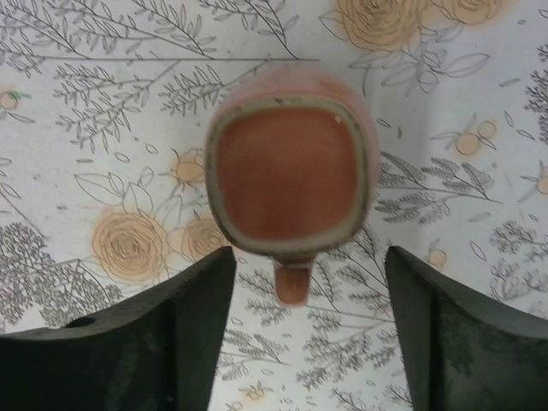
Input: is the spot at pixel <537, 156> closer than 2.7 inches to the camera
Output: No
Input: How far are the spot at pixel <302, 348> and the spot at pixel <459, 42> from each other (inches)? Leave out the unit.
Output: 7.0
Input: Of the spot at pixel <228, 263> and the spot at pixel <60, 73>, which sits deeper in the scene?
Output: spot at pixel <60, 73>
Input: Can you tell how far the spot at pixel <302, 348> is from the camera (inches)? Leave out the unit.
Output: 8.2
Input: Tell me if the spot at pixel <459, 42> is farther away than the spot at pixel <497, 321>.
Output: Yes
